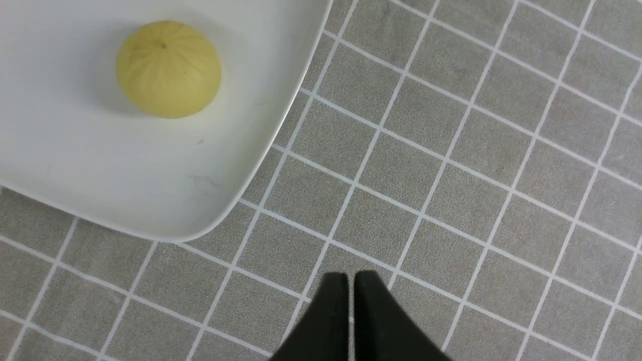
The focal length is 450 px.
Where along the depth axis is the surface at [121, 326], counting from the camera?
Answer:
27.8 cm
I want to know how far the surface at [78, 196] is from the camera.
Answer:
26.9 cm
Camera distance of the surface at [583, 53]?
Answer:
31.4 cm
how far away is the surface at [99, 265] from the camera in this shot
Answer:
27.9 cm
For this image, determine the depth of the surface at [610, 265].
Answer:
30.9 cm
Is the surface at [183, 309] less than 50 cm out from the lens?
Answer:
Yes
